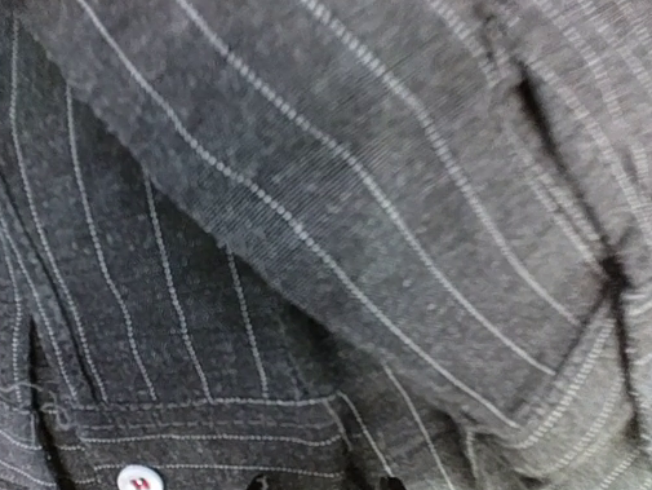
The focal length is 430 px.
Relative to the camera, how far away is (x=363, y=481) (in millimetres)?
94

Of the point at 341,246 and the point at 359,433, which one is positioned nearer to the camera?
the point at 341,246

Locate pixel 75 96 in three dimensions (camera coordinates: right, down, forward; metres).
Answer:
(-0.041, -0.025, 0.061)

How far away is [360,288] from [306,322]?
0.57 inches

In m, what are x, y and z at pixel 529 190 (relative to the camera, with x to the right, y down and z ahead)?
(0.033, -0.009, 0.065)

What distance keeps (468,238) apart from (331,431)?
44 mm

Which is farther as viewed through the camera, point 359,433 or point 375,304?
point 359,433

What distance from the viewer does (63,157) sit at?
0.063m

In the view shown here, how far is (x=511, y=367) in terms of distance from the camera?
0.227 feet

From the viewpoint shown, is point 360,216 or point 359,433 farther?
point 359,433

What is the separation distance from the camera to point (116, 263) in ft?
0.224

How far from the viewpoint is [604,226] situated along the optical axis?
0.217 ft

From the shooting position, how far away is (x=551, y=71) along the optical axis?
0.175 ft

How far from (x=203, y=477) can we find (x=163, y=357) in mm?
31

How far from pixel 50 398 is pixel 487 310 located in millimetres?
90

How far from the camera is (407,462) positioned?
0.093 meters

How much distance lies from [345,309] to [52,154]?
0.182 feet

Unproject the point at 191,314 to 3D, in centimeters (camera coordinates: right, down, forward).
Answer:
(-2.3, 1.2, 7.1)

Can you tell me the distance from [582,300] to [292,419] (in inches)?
2.33

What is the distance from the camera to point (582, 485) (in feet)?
0.240

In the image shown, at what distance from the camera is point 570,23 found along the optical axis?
54mm
